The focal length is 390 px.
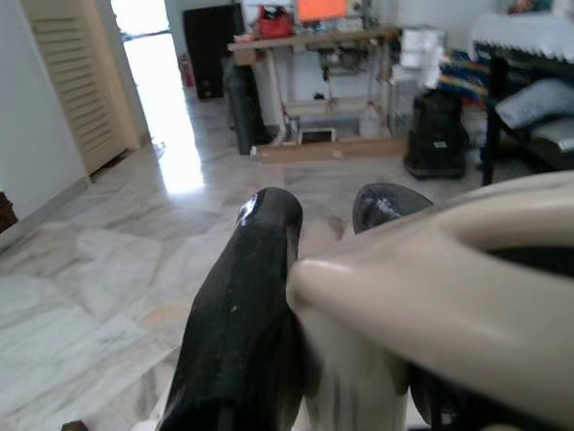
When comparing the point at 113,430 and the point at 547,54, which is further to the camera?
the point at 547,54

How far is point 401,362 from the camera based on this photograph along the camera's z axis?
101 millimetres

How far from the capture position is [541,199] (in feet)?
0.307

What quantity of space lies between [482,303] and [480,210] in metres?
0.033

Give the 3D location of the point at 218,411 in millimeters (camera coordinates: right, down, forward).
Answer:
(-14, 40, 81)

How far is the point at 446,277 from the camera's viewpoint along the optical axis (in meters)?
0.080

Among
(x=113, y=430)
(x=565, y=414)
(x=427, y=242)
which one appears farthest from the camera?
(x=113, y=430)

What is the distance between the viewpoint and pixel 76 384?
1138 mm

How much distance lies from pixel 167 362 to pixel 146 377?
0.223 feet

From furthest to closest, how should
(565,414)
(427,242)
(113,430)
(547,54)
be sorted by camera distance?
(547,54)
(113,430)
(427,242)
(565,414)

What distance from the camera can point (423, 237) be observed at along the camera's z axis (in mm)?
92

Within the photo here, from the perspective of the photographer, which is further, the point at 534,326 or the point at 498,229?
the point at 498,229

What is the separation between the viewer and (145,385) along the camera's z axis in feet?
3.629

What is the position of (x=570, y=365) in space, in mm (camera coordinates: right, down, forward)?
(47, 25, 64)

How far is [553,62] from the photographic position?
4.136ft

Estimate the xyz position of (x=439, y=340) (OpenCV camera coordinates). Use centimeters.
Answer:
(3.0, 2.5, 7.6)

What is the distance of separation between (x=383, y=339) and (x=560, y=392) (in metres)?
0.033

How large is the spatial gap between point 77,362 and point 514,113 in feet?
5.378

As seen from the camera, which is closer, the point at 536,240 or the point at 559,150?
the point at 536,240

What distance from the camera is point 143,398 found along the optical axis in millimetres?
1070

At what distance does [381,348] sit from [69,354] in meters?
1.405

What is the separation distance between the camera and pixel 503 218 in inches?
3.73
